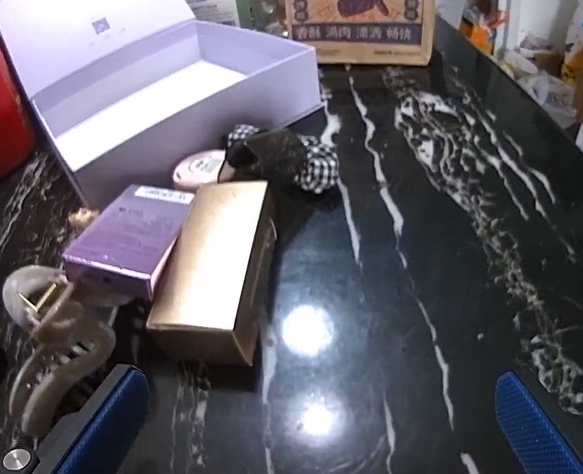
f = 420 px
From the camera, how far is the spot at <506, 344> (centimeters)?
~19.1 cm
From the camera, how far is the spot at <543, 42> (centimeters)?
~176.0 cm
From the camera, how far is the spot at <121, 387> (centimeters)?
~9.7 cm
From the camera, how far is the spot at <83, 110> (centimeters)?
~43.1 cm
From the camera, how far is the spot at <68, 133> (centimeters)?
~42.5 cm
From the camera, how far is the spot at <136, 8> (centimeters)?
~43.5 cm
